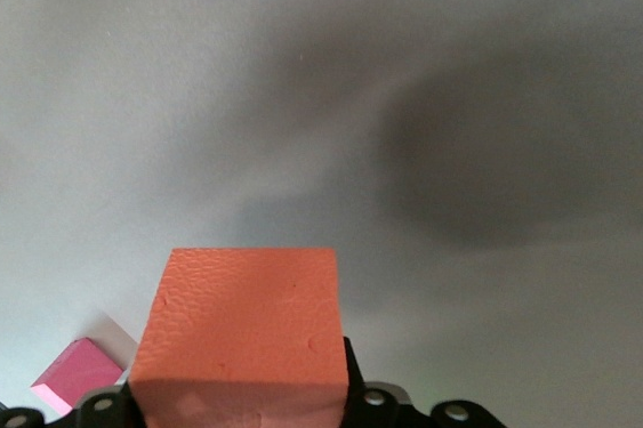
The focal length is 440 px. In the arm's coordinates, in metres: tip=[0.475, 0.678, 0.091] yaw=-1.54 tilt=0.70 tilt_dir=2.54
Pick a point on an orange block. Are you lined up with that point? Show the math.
Orange block: at (238, 380)
Going straight down, the gripper lands at: (336, 215)
Offset right in the picture ≈ 0.015 m (measured parallel to the ground, though from here the point appears left of the landing spot)
Offset up in the picture ≈ 0.045 m (measured parallel to the ground, though from here the point appears below the landing spot)
Picture right, in the arm's axes = (cos(yaw), sin(yaw)) = (cos(-1.54), sin(-1.54)) = (0.031, -1.000)
Picture up, in the arm's axes = (-sin(yaw), cos(yaw)) = (1.000, 0.031)
Move = offset right × picture right + offset up × picture up = 0.015 × (0.031, -1.000) + 0.045 × (1.000, 0.031) = (0.045, -0.014) m
New position = tip + move = (0.475, 0.678) + (0.045, -0.014) = (0.520, 0.664) m
Length of the move = √(0.045² + (-0.014)²) = 0.047 m
Lined up (within 0.02 m)? 0.047 ≥ 0.02, so no
